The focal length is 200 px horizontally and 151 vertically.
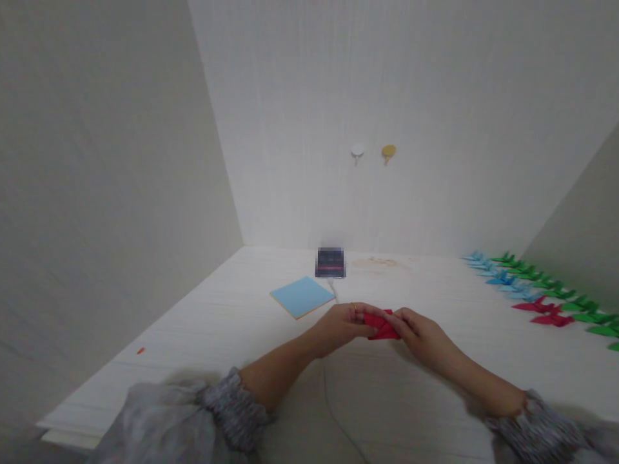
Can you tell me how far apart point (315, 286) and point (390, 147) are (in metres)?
0.46

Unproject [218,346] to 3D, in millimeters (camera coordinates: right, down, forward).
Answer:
(-145, 243, 330)

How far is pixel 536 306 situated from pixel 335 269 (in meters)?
0.42

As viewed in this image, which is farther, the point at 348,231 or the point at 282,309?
the point at 348,231

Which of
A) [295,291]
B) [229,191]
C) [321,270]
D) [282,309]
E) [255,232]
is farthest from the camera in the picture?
[255,232]

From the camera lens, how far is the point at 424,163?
0.47m

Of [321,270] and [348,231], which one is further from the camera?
[348,231]

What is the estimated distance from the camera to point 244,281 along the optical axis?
49.1cm

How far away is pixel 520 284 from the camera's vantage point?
44.5cm

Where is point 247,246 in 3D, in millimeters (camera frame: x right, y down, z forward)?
(-205, 66, 675)

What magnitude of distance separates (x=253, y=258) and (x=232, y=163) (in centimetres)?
34.9

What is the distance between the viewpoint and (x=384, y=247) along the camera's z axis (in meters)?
0.60

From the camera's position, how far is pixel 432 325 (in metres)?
0.26

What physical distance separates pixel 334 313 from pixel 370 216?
0.37 metres

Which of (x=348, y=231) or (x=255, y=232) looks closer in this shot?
(x=348, y=231)

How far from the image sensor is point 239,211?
0.62 m

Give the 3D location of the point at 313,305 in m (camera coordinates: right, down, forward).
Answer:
(0.009, 0.197, 0.407)

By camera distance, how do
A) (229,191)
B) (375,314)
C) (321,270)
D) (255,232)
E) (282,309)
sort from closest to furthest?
(375,314), (282,309), (321,270), (229,191), (255,232)

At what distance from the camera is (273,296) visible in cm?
43.9

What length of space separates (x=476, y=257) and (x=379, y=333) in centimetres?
48.1

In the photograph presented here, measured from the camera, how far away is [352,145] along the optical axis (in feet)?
1.52

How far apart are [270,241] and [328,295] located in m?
0.32

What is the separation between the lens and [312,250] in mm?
639
